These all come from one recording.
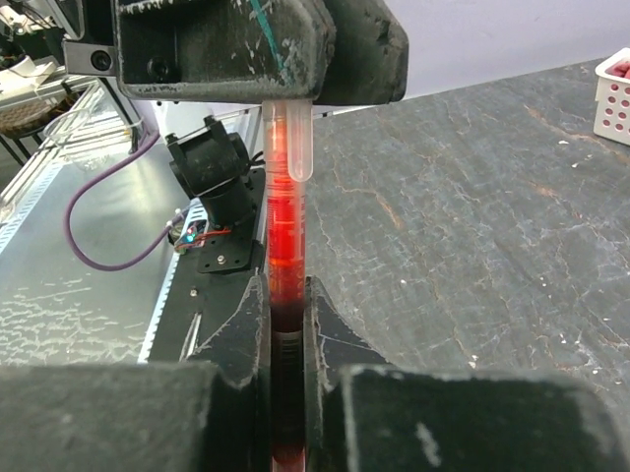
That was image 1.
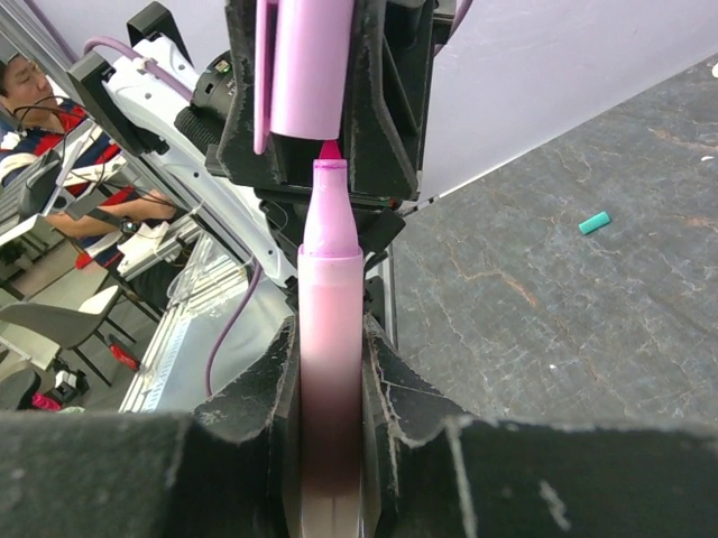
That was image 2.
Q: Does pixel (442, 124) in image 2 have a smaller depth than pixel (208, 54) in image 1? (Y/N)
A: N
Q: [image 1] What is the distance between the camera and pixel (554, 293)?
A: 0.405 m
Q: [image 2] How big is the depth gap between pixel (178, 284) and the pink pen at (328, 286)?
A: 1.077 m
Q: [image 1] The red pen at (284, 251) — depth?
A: 0.105 m
